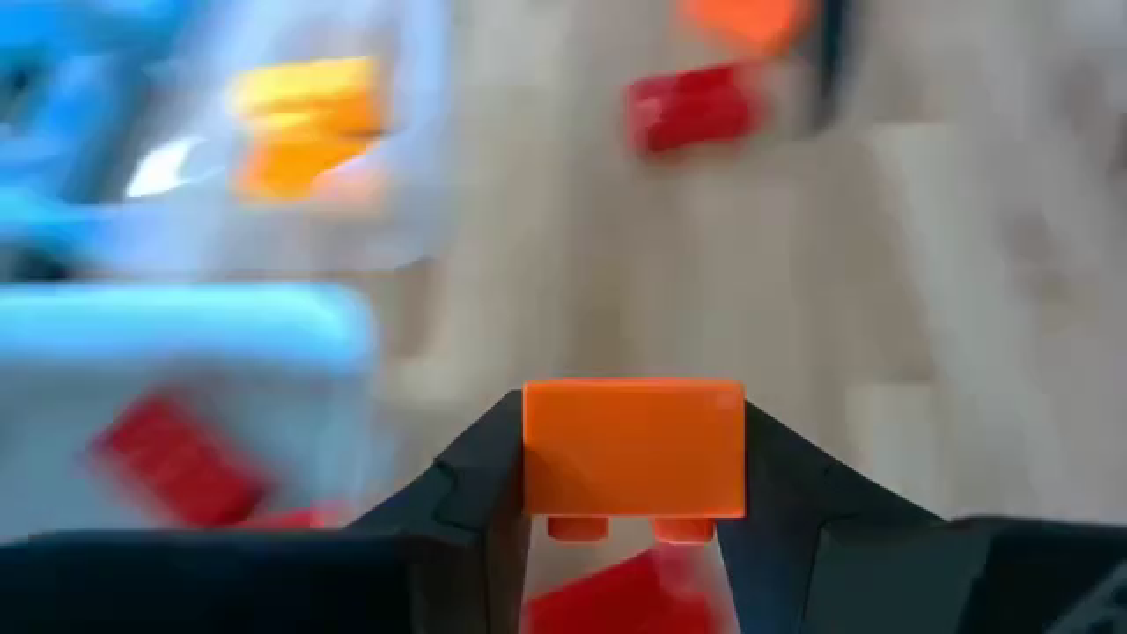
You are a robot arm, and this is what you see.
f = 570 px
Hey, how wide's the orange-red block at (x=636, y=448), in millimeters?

About 19 millimeters

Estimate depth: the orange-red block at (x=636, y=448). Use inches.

About 3.1 inches

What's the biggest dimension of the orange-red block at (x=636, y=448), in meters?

About 0.031 meters

